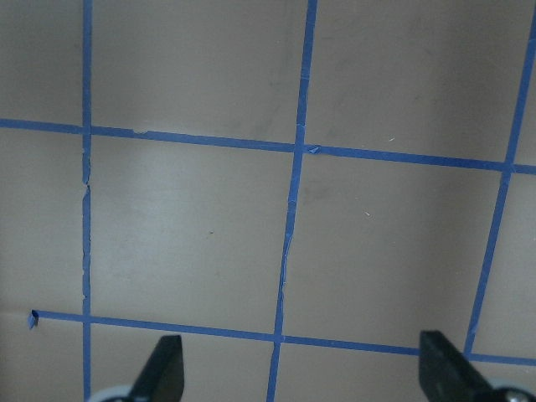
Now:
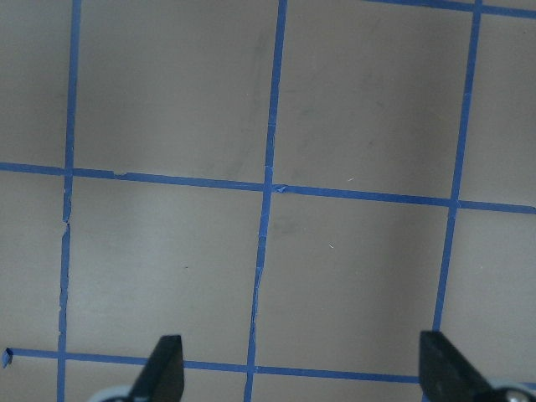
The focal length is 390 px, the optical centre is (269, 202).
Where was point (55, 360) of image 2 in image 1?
[80, 324]
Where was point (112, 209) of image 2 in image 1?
[133, 171]
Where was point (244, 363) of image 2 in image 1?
[272, 332]
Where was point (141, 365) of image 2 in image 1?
[166, 331]
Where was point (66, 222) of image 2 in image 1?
[86, 183]
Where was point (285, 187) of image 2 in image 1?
[318, 147]
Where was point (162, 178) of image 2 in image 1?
[185, 138]
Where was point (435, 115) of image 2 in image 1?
[493, 65]
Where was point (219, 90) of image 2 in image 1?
[247, 37]
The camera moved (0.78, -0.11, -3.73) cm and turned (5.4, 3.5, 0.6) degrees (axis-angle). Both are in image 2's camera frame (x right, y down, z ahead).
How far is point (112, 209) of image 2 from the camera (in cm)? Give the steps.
In image 1: (133, 171)
Lens distortion: small
Corrected for the turn = (133, 171) rotated by (-5.4, -3.5, -0.6) degrees = (106, 209)
Parallax in x = 106 - 112 = -6 px, too small to triangulate
Depth: about 48.1 cm
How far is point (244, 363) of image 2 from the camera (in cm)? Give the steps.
In image 1: (272, 332)
Lens distortion: small
Corrected for the turn = (272, 332) rotated by (-5.4, -3.5, -0.6) degrees = (249, 375)
Parallax in y = 375 - 363 = 12 px
Pixels from centre = 375 - 202 = 173 px
Depth = (focal length * move down - pixels from centre * move ahead) / parallax = (390 * (-0.11) - 173 * (-3.73)) / 12 = (-42.9 - (-645.29)) / 12 = 602.39 / 12 = 50.2 cm
